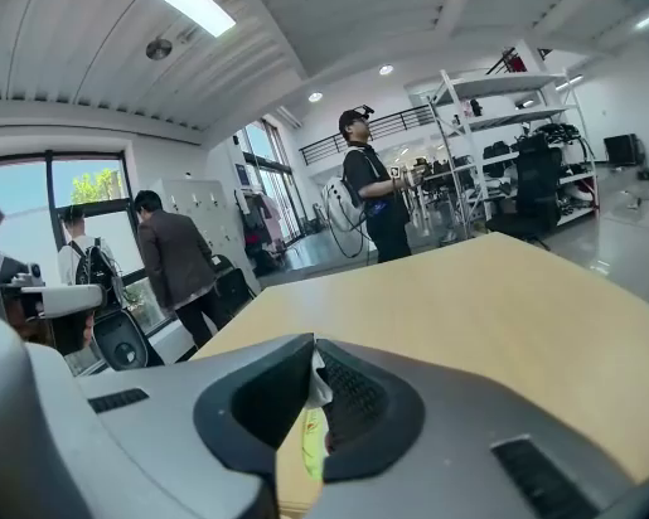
point (150, 305) z-depth: 180 cm.
point (223, 222) ↔ point (483, 197) distance: 284 cm.
distance from point (160, 227) to point (164, 129): 186 cm.
viewer distance to point (483, 197): 147 cm.
range to point (224, 179): 282 cm.
point (164, 129) camera distance: 167 cm.
distance camera to point (160, 227): 104 cm.
point (421, 267) distance from viewpoint: 57 cm.
